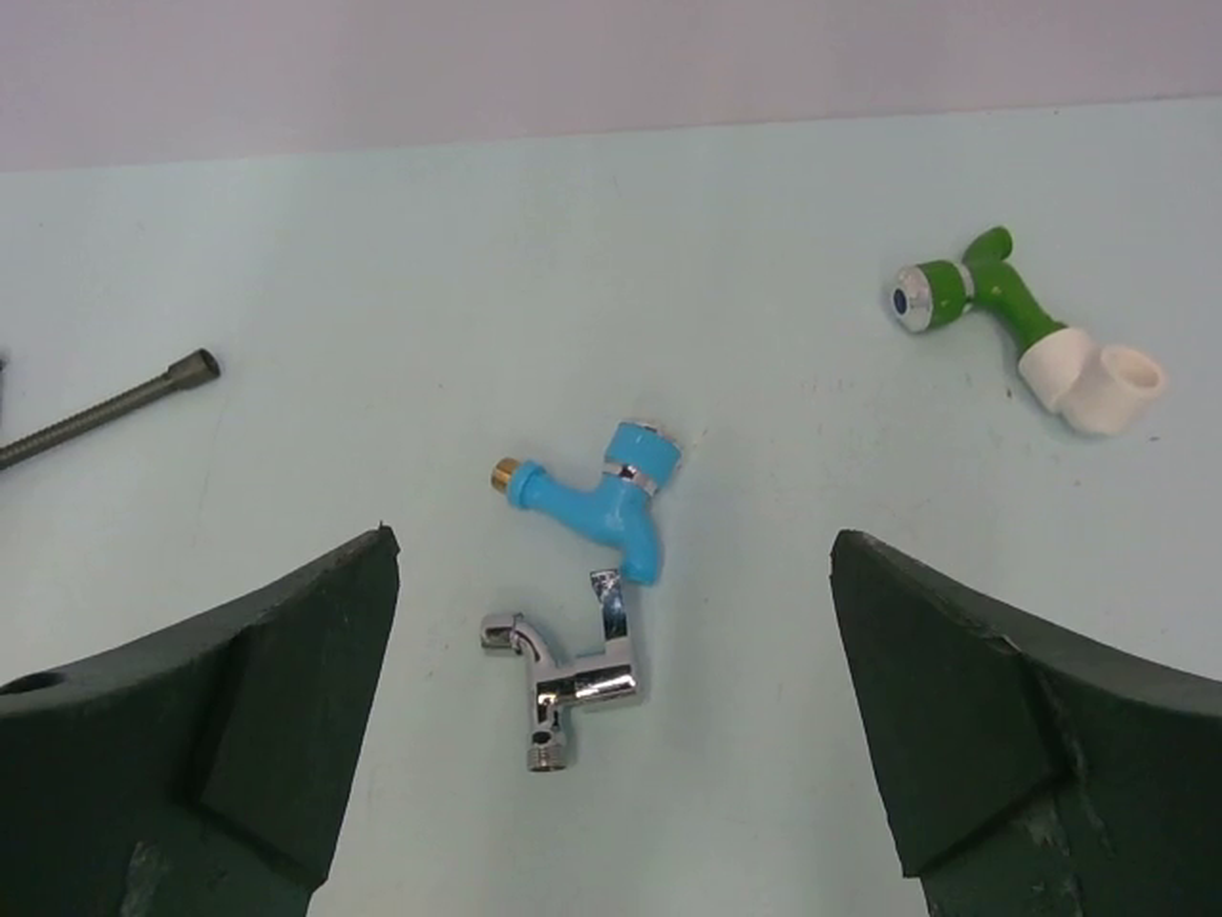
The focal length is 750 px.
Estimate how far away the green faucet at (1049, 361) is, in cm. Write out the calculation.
True size ≈ 13.2 cm
Endpoints: (937, 261), (1125, 429)
Apparent size = √((1125 - 937)² + (429 - 261)²) = 252 px
Depth = focal length × true size / apparent size = 750 × 13.2 / 252 = 39.3 cm
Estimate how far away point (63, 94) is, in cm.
59.1
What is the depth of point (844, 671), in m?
0.357
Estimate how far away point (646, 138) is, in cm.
55.7
